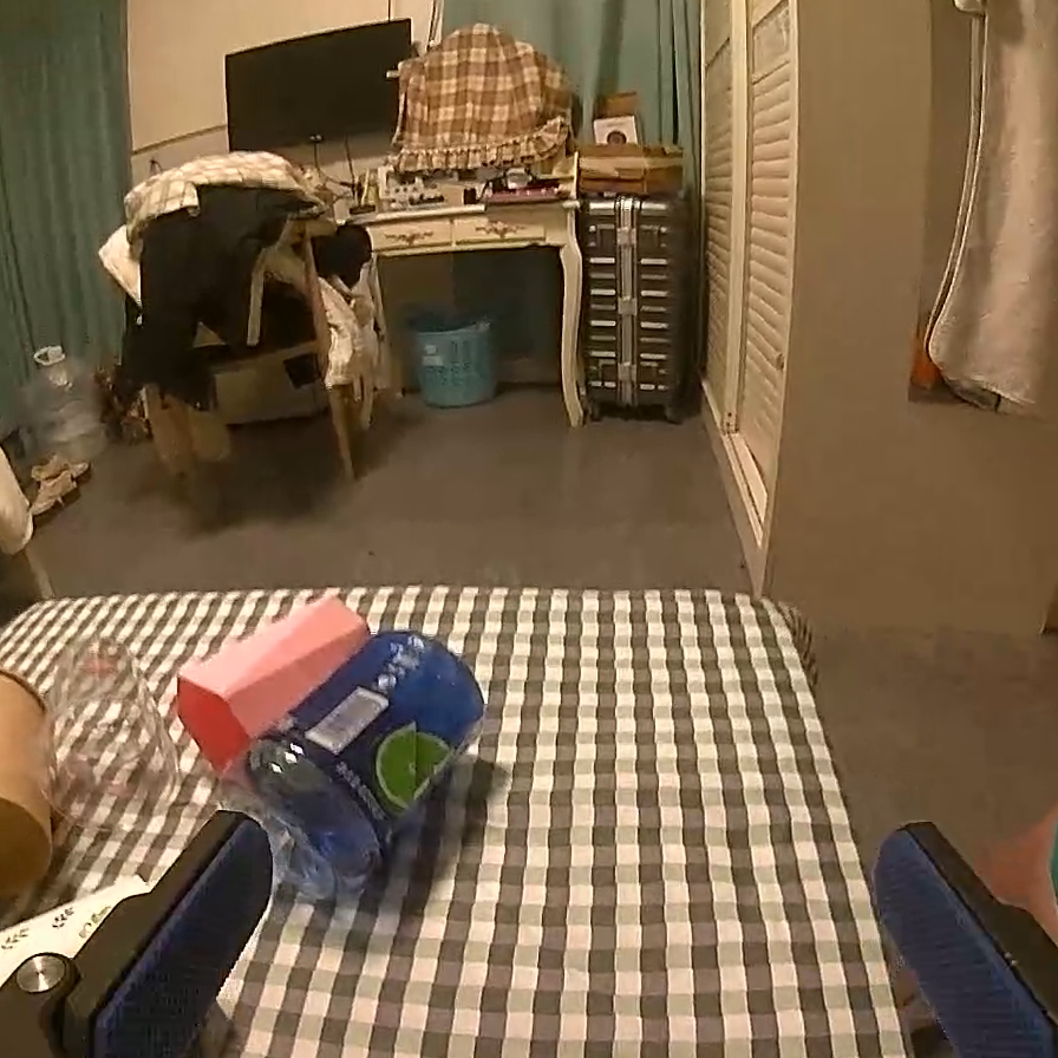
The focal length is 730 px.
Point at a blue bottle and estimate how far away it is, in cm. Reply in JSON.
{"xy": [338, 779], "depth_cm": 25.1}
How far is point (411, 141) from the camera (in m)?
2.013
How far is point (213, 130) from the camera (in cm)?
213.2
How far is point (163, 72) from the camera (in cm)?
198.1
